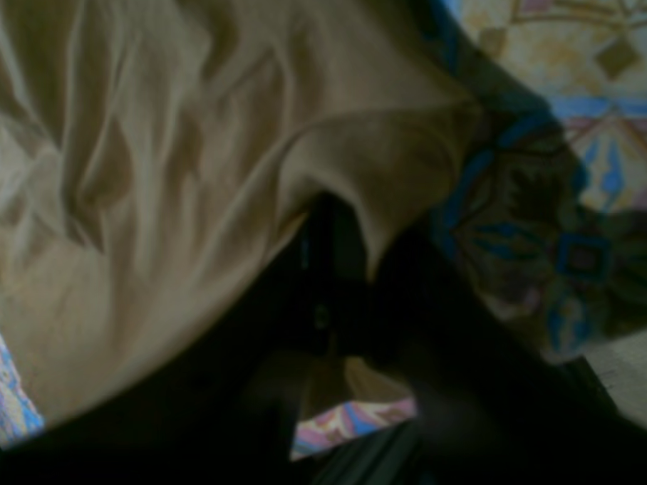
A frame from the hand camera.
Range to point 628,216?
A: 107mm
B: 206mm
Answer: A
Is the separation between point 631,199 and the camera under 200mm?
A: No
B: Yes
Answer: B
Where along the depth axis is point 579,295, counting from the camera?
A: 119mm
B: 30mm
C: 60mm
Answer: A
Looking at this photo, what's the depth of point 632,171?
A: 104mm
B: 22mm
C: 48mm
Answer: A
Compute the depth of point 598,259 in camera coordinates.
A: 59mm
B: 114mm
Answer: B
What's the distance from my viewpoint to point 489,256?
A: 126mm
B: 59mm
Answer: A
